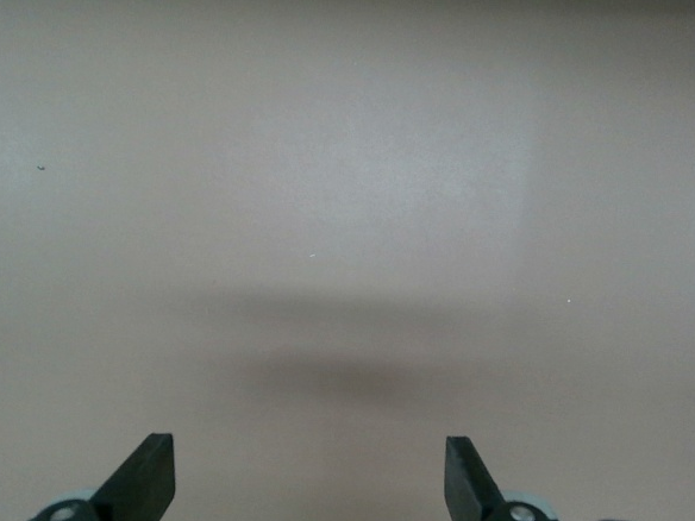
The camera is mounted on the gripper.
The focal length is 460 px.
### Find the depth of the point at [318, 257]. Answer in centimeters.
48.8 centimeters.

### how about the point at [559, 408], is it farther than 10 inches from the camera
Yes.

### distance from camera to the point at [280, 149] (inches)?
18.9 inches.

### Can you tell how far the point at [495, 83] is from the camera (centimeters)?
46.7 centimeters.

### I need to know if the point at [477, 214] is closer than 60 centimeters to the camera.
Yes.

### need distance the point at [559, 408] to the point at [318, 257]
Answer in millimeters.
305 millimeters.

